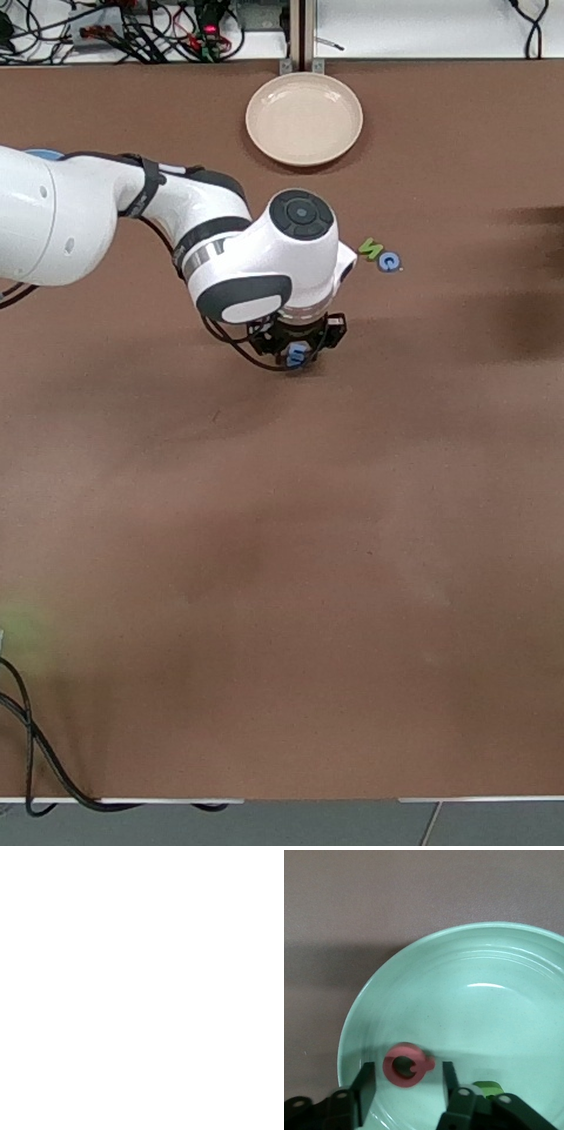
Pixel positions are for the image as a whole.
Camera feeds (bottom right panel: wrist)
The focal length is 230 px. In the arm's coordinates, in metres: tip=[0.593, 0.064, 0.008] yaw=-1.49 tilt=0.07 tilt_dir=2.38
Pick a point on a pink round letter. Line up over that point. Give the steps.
Pink round letter: pixel (391, 1071)
Spot straight below the gripper: (408, 1071)
Error right in the picture ≈ -0.012 m
Error up in the picture ≈ 0.002 m
Picture right, in the arm's axes = (cos(yaw), sin(yaw)) = (cos(-1.49), sin(-1.49)) = (0.081, -0.997)
Picture up, in the arm's axes = (-sin(yaw), cos(yaw)) = (0.997, 0.081)
Move = error right * picture right + error up * picture up = -0.012 * (0.081, -0.997) + 0.002 * (0.997, 0.081) = (0.001, 0.012) m
New position = tip + move = (0.593, 0.064) + (0.001, 0.012) = (0.594, 0.076) m
Length of the move = sqrt(0.001^2 + 0.012^2) = 0.012 m
Lined up before moving (within 0.02 m)? 0.012 < 0.02, so yes
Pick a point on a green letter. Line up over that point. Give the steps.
Green letter: pixel (487, 1088)
Spot straight below the gripper: (408, 1071)
Error right in the picture ≈ 0.057 m
Error up in the picture ≈ -0.012 m
Picture right, in the arm's axes = (cos(yaw), sin(yaw)) = (cos(-1.49), sin(-1.49)) = (0.081, -0.997)
Picture up, in the arm's axes = (-sin(yaw), cos(yaw)) = (0.997, 0.081)
Move = error right * picture right + error up * picture up = 0.057 * (0.081, -0.997) + (-0.012) * (0.997, 0.081) = (-0.007, -0.058) m
New position = tip + move = (0.593, 0.064) + (-0.007, -0.058) = (0.586, 0.006) m
Length of the move = sqrt((-0.007)^2 + (-0.058)^2) = 0.058 m
Lined up before moving (within 0.02 m)? 0.058 >= 0.02, so no
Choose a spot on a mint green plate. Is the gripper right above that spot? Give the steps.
Mint green plate: pixel (515, 1007)
Spot straight below the gripper: (408, 1071)
Error right in the picture ≈ 0.076 m
Error up in the picture ≈ 0.047 m
Picture right, in the arm's axes = (cos(yaw), sin(yaw)) = (cos(-1.49), sin(-1.49)) = (0.081, -0.997)
Picture up, in the arm's axes = (-sin(yaw), cos(yaw)) = (0.997, 0.081)
Move = error right * picture right + error up * picture up = 0.076 * (0.081, -0.997) + 0.047 * (0.997, 0.081) = (0.053, -0.072) m
New position = tip + move = (0.593, 0.064) + (0.053, -0.072) = (0.646, -0.008) m
Length of the move = sqrt(0.053^2 + (-0.072)^2) = 0.089 m
Lined up (within 0.02 m)? 0.089 >= 0.02, so no
